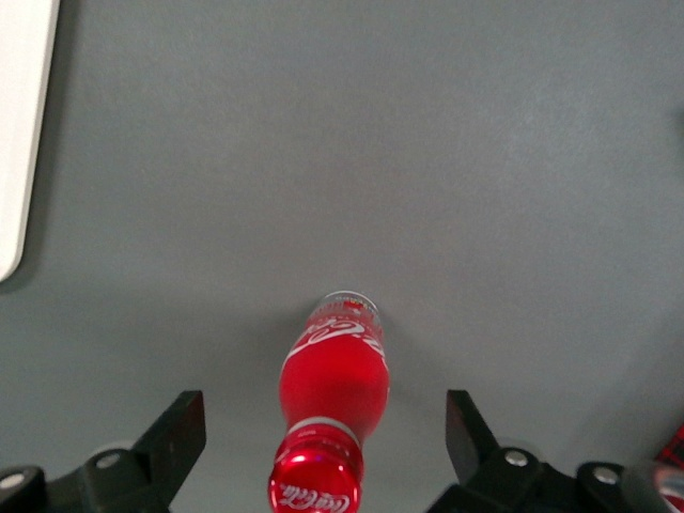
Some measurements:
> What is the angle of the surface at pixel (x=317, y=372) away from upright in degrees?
28 degrees
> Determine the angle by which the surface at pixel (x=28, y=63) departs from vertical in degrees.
90 degrees
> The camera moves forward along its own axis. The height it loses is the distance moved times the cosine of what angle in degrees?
5 degrees
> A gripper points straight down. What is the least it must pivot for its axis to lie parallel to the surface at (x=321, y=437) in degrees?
12 degrees
